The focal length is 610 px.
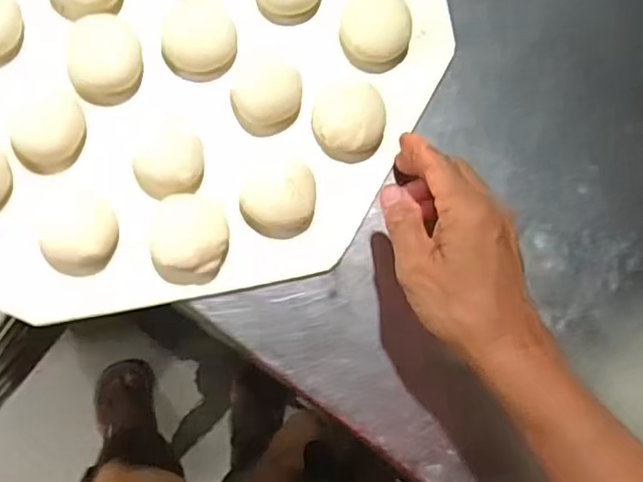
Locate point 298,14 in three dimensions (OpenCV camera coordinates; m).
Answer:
(-0.017, -0.158, 0.427)

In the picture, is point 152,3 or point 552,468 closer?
point 552,468

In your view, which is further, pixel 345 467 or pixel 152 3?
pixel 345 467

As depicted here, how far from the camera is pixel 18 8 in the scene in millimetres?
398

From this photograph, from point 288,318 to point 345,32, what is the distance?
202 mm

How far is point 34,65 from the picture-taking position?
397 mm

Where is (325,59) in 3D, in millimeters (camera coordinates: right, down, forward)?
(3, -127, 430)

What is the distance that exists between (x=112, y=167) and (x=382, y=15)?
0.212 meters

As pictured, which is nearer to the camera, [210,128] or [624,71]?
[210,128]

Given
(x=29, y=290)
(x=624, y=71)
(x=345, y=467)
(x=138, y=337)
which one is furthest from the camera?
(x=138, y=337)

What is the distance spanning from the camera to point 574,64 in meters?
0.476

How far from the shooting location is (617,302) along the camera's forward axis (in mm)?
457

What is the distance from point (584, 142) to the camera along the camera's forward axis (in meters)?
0.472

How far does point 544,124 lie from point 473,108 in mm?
58

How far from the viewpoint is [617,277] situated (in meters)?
0.460

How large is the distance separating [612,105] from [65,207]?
0.404 meters

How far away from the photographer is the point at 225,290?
1.345ft

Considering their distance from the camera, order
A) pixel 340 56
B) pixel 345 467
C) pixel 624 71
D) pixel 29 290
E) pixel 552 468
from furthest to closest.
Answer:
1. pixel 345 467
2. pixel 624 71
3. pixel 340 56
4. pixel 29 290
5. pixel 552 468

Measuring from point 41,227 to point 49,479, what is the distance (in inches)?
34.37

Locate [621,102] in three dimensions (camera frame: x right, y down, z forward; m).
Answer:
(0.228, -0.105, 0.475)

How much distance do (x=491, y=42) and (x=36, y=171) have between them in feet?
1.101

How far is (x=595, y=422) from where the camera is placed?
0.325m

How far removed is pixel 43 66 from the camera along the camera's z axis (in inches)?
15.66
